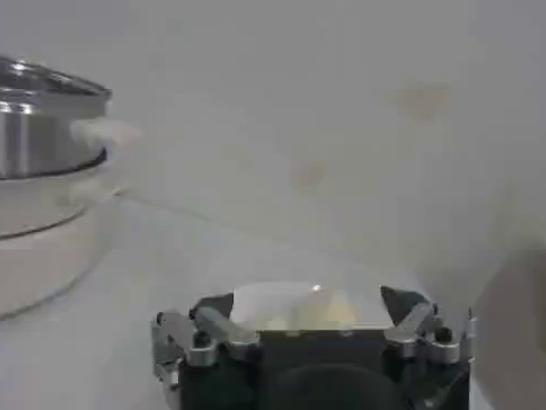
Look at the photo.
[request] need distance the baozi at 301,308 to point 370,41
Use a full sentence.
[reply] In the real scene, the baozi at 301,308 and point 370,41 are separated by 43.3 centimeters, point to point.
[request] need distance point 340,218 to point 518,191
Use a full sentence.
[reply] In the real scene, point 340,218 and point 518,191 are separated by 32.9 centimeters, point to point.
[request] need distance point 195,71 to point 477,81
Use a full sentence.
[reply] In the real scene, point 195,71 and point 477,81 are separated by 47.7 centimeters, point to point.
[request] need distance point 228,46 to point 65,361
Use a full sentence.
[reply] In the real scene, point 228,46 and point 65,361 are separated by 50.3 centimeters, point to point.
[request] between the baozi at 301,308 and point 340,218 which is further from camera
Use a full sentence.
[reply] Comparing point 340,218 and the baozi at 301,308, the more distant object is point 340,218.
